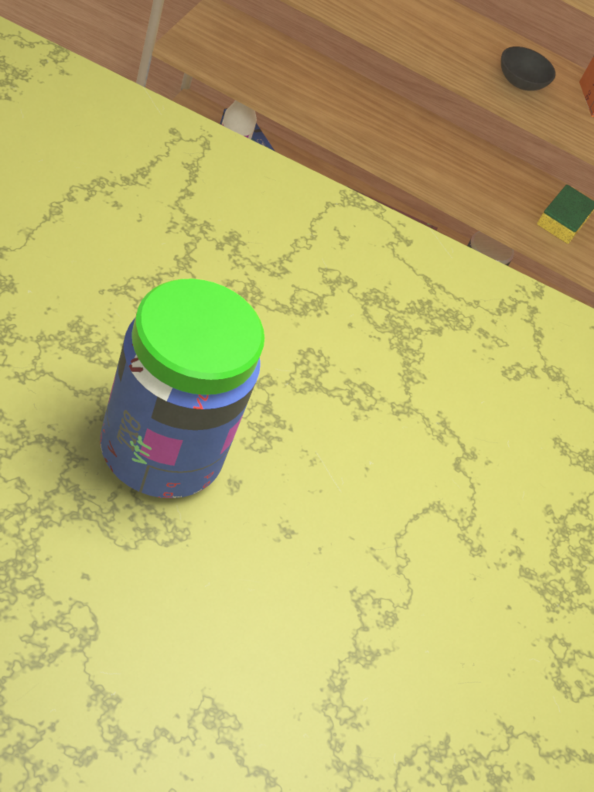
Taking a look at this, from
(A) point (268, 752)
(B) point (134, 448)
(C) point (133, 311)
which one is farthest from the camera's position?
(C) point (133, 311)

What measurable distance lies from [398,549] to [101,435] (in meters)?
0.159

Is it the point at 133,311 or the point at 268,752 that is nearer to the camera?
the point at 268,752

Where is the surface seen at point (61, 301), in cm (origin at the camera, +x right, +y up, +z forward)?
(-12.7, 5.1, 65.7)

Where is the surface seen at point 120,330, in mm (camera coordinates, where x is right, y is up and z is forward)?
(-95, 35, 656)

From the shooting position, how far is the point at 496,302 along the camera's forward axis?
750 mm

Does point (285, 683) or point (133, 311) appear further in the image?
point (133, 311)

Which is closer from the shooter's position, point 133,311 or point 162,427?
point 162,427

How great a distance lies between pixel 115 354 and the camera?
645 millimetres

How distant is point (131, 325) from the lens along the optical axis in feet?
1.818

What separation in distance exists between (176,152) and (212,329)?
248mm

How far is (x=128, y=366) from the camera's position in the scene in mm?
541

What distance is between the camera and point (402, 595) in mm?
602

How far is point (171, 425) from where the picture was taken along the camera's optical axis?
0.547 metres

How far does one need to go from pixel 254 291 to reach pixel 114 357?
99mm

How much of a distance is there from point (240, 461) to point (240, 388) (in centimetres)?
8.7

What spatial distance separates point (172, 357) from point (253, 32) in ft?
5.159

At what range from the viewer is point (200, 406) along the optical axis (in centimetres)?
53.7

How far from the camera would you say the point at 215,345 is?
53.5 centimetres

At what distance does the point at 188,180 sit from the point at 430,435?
8.59 inches

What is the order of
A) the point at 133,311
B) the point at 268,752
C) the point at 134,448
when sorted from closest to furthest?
the point at 268,752 < the point at 134,448 < the point at 133,311

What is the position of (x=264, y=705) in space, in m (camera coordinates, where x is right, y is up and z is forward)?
(-0.014, -0.139, 0.547)

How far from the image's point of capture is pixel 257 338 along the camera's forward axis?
1.786ft
